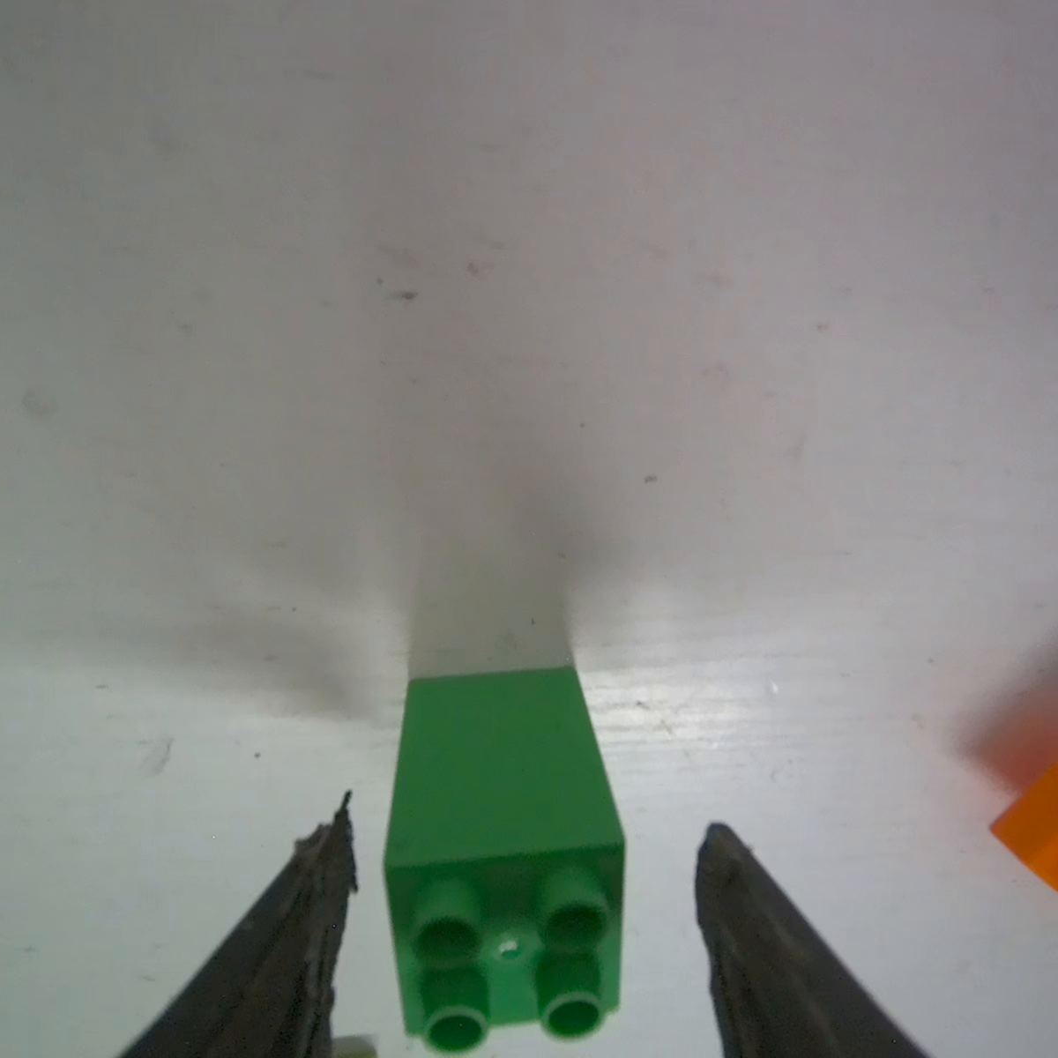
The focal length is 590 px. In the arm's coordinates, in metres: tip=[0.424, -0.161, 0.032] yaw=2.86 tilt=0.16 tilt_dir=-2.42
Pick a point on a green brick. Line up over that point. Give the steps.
Green brick: pixel (495, 770)
Spot straight below the gripper: (526, 857)
Gap right in the image ≈ -0.005 m
Gap up in the image ≈ 0.016 m
Image right, in the arm's axes = (cos(yaw), sin(yaw)) = (cos(2.86), sin(2.86)) = (-0.961, 0.278)
Image up, in the arm's axes = (-sin(yaw), cos(yaw)) = (-0.278, -0.961)
Move = gap right × image right + gap up × image up = -0.005 × (-0.961, 0.278) + 0.016 × (-0.278, -0.961) = (0.000, -0.017) m
Goal = tip + move = (0.424, -0.161) + (0.000, -0.017) = (0.424, -0.178) m
Distance to move = √(0.000² + (-0.017)²) = 0.017 m
Lined up already (within 0.02 m)? 0.017 < 0.02, so yes
